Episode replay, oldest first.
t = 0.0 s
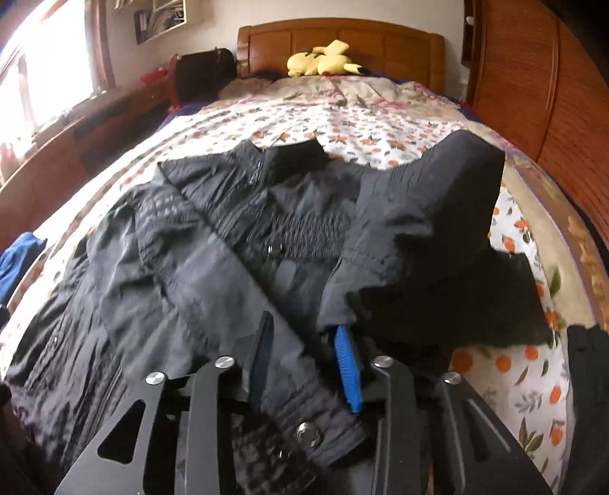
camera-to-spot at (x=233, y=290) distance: 18.5 centimeters
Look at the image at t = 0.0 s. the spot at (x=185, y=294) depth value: 18.6 centimeters
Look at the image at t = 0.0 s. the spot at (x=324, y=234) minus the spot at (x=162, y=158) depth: -22.5 centimeters
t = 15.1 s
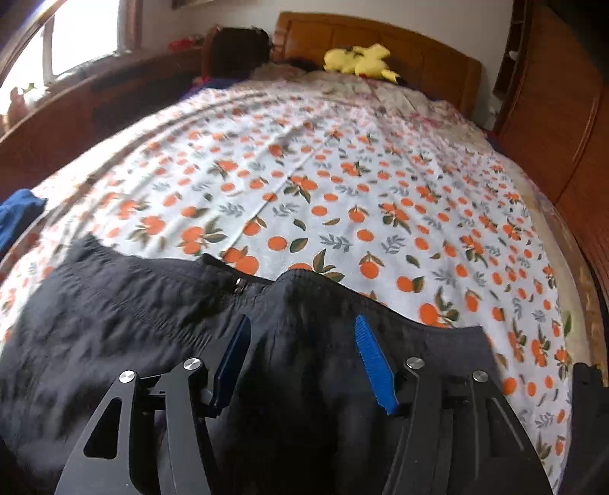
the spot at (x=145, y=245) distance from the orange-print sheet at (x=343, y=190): 27.8 centimeters
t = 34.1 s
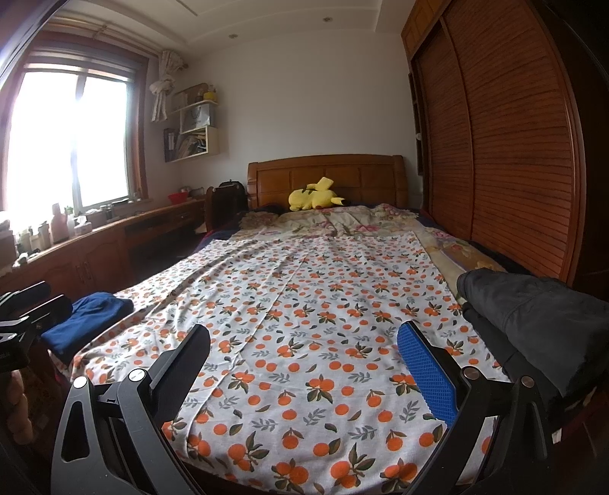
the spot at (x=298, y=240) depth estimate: 126.6 centimeters
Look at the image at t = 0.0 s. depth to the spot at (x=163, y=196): 32.2 centimeters
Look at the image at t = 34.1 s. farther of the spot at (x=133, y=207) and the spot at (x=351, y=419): The spot at (x=133, y=207)
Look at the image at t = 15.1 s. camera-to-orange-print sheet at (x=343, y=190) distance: 33.2 centimeters
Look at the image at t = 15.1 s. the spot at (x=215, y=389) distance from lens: 6.4 centimeters
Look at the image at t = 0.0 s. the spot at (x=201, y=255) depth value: 23.7 centimeters
